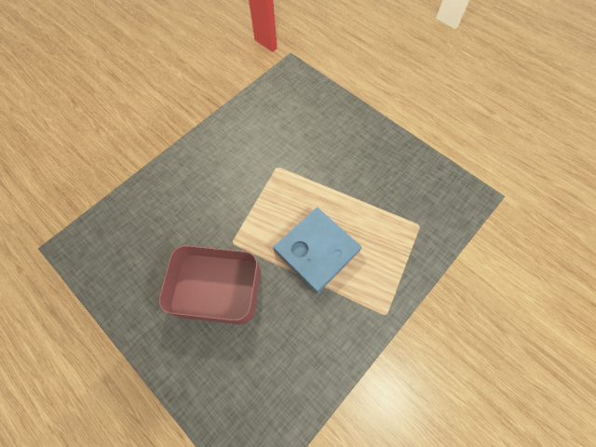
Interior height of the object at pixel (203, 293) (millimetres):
67 mm
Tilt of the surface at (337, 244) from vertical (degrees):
90°
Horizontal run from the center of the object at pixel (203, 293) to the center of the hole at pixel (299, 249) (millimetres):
208 mm
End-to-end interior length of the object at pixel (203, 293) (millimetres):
188 mm
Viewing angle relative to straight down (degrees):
23°
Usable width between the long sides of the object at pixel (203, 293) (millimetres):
144 mm
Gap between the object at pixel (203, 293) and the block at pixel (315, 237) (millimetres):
49 mm
